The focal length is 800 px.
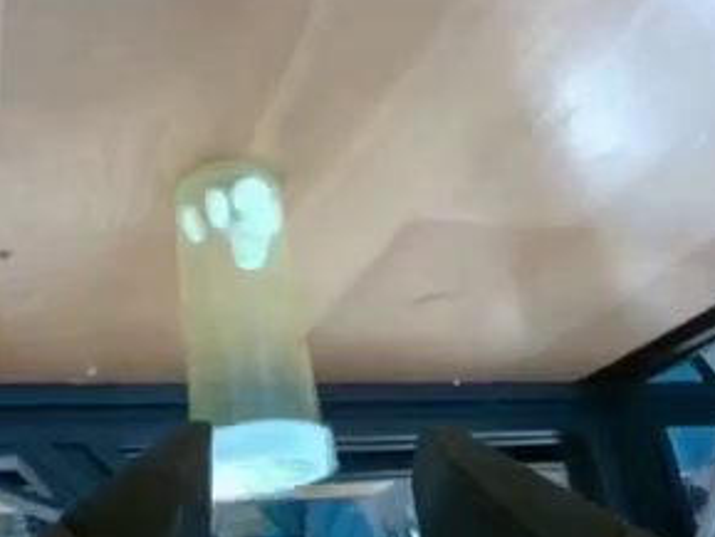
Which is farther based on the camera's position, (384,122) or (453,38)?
(384,122)

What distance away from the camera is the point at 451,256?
0.771ft

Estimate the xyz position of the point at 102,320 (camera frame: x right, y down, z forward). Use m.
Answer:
(-0.079, 0.016, 0.238)

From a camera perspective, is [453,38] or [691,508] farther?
[691,508]

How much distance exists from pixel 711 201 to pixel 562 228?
0.125 feet

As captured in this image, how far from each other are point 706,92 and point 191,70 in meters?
0.10

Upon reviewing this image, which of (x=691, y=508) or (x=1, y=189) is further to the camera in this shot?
(x=691, y=508)

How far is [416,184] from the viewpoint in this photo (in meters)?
0.19

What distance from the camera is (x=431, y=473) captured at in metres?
0.10

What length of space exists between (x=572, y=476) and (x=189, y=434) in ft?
0.89

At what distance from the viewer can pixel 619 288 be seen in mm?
288

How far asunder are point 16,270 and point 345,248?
87mm

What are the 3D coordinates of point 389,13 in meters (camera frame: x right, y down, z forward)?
(0.004, -0.041, 0.134)

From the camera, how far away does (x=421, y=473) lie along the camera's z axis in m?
0.10

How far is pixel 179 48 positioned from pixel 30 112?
1.22 inches

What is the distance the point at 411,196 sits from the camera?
19.7cm

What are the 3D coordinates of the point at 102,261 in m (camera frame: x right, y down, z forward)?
(-0.066, -0.002, 0.200)

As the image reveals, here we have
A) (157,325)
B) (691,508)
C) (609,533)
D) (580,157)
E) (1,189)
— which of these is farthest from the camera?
(691,508)

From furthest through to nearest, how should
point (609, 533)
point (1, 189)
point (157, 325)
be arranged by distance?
point (157, 325)
point (1, 189)
point (609, 533)

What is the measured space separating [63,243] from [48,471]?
87 mm

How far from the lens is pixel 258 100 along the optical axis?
0.489ft

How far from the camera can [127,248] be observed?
0.20m

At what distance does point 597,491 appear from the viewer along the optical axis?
12.78 inches
